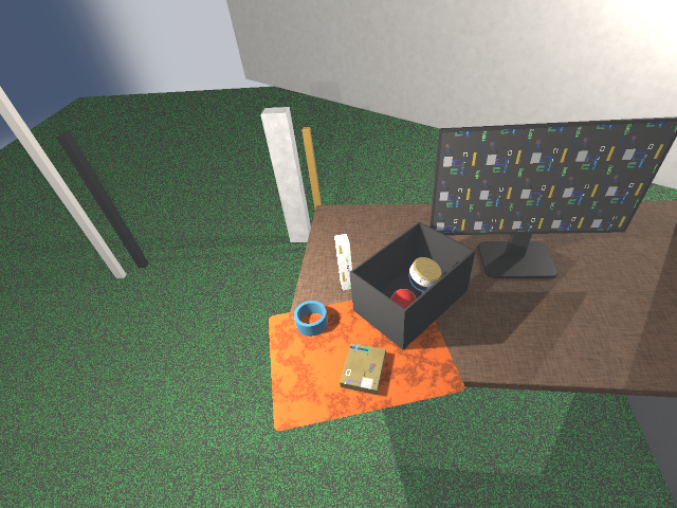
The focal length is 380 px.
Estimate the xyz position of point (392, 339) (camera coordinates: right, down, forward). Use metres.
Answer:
(0.152, 0.238, 1.072)

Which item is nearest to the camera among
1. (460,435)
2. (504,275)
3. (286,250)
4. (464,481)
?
(504,275)

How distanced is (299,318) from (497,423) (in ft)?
3.802

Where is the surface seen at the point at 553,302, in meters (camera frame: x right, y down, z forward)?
(0.636, 0.142, 1.133)

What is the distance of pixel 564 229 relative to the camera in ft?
3.820

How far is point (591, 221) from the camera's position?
1138 mm

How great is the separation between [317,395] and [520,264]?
768mm

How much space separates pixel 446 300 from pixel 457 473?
3.073ft

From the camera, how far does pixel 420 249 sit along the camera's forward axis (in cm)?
125.4

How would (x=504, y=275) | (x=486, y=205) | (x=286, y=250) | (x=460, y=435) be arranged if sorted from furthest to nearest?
(x=286, y=250)
(x=460, y=435)
(x=504, y=275)
(x=486, y=205)

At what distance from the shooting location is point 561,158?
39.71 inches

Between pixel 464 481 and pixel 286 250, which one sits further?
pixel 286 250

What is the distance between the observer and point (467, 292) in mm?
1188

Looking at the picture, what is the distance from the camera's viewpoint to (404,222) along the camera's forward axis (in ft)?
4.806

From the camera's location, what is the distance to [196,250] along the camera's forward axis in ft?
9.223

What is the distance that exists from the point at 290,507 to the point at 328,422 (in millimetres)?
369

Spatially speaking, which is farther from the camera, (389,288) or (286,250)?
(286,250)

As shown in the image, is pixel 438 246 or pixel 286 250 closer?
pixel 438 246

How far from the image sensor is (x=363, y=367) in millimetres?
1004

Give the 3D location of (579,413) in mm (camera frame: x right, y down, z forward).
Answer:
(1084, 717, 1727)

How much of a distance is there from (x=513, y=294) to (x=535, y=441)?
90.3 centimetres

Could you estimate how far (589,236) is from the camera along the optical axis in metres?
1.319

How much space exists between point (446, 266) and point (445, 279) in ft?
0.581
